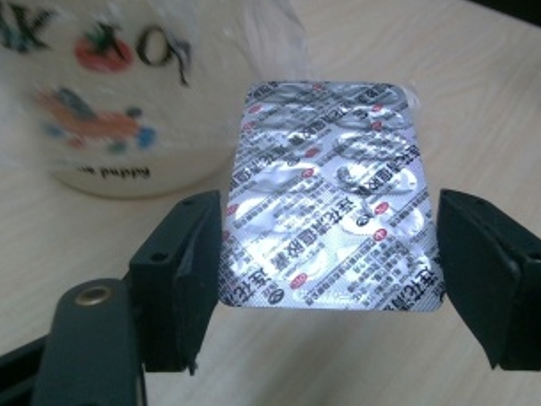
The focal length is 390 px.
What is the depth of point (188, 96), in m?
0.173
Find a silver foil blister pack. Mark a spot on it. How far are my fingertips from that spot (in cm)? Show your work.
Where the fingertips would meet: pixel (327, 215), depth: about 11.2 cm
Silver foil blister pack: pixel (330, 247), depth: about 9.4 cm
Forward = object depth - fingertip depth = 9.4 - 11.2 = -1.8 cm
Right of the fingertips: about -0.1 cm
Down from the fingertips: about 0.7 cm
Total distance = sqrt(forward^2 + right^2 + down^2) = sqrt((-1.8)^2 + (-0.1)^2 + 0.7^2) = 1.9 cm
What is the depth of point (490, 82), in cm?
36.1
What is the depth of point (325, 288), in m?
0.089
